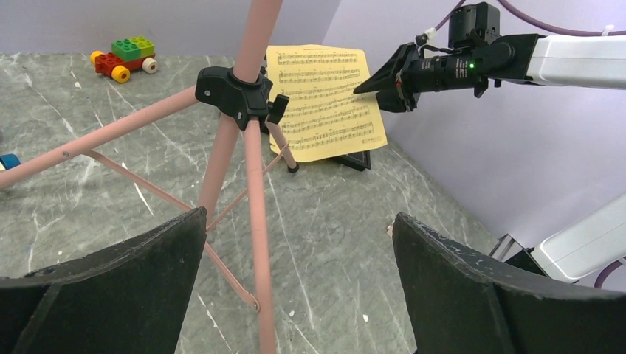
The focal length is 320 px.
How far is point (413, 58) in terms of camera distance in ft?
1.771

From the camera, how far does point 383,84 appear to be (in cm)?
54.1

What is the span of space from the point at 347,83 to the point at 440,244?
547mm

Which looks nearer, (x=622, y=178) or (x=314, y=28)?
(x=622, y=178)

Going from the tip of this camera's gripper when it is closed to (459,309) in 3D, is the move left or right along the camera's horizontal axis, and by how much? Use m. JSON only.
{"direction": "right", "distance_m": 0.044}

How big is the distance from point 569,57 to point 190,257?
17.98 inches

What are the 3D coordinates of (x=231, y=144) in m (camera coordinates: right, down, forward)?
(-0.070, -0.030, 0.278)

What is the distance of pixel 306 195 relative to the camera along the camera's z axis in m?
0.546

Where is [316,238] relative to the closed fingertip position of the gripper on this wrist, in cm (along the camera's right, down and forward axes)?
(1.3, 7.4, 34.0)

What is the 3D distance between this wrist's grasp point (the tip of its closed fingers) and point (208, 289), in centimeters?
27.4

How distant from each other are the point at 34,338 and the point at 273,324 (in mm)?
228

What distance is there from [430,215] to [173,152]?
49.9 centimetres

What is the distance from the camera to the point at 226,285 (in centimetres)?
38.4

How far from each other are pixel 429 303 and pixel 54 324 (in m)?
0.098

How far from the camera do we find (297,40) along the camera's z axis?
0.879m

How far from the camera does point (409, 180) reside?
0.711 meters

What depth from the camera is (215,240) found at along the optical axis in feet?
1.370

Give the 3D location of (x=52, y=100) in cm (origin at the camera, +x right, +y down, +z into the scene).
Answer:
(-38.3, -11.6, 46.5)

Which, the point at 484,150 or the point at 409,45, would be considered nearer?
the point at 409,45

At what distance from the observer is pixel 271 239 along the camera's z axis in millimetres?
455

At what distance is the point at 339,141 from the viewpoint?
1.958 ft

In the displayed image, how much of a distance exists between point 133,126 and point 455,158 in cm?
68.7

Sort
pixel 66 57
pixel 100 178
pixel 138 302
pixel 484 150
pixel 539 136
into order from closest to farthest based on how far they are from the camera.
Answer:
pixel 138 302, pixel 100 178, pixel 66 57, pixel 539 136, pixel 484 150

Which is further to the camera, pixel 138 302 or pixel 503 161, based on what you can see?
pixel 503 161

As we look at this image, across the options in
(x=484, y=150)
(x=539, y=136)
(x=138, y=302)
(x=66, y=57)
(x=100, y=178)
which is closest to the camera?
(x=138, y=302)

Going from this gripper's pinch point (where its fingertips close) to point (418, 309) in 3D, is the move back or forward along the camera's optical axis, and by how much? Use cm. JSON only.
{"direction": "back", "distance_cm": 3.7}

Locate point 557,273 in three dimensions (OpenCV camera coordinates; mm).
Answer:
(307, 118, 394)
